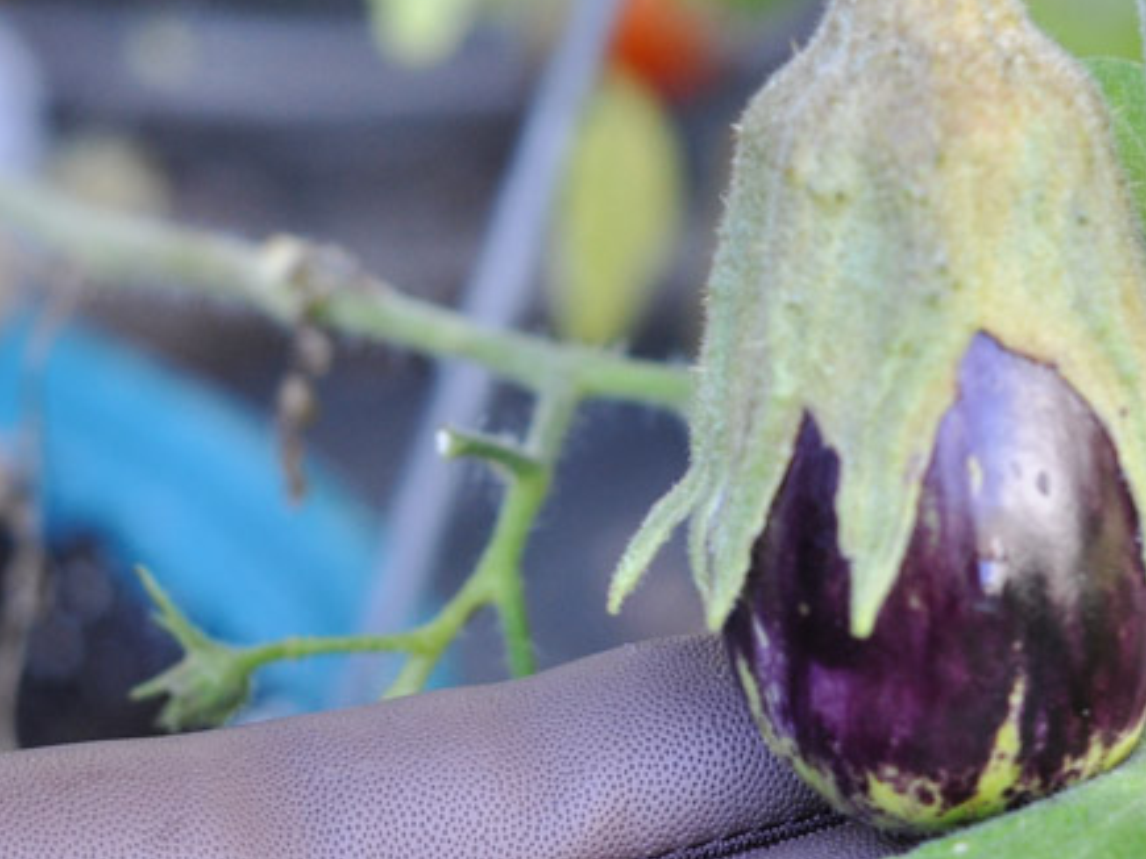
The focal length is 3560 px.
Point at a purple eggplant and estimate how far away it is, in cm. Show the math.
Pixel: (960, 612)
Edge pixels: (815, 783), (1107, 436)
Apparent size = √((1107 − 815)² + (783 − 436)²) = 454 px
Physical size ≈ 3.8 cm
Distance from the camera = focal length × physical size / apparent size = 3560 × 3.8 / 454 = 29.8 cm
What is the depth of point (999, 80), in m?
0.295
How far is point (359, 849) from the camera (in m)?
0.350
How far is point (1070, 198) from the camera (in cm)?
29.3
